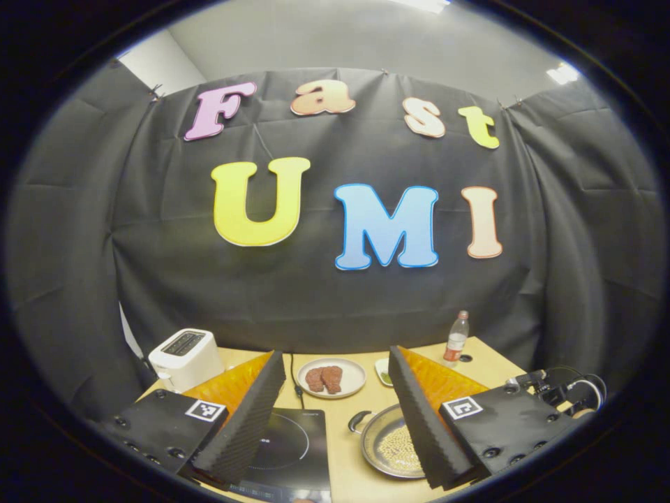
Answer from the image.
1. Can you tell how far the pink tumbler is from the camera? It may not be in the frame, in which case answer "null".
null
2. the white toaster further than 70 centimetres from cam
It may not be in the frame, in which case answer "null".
No
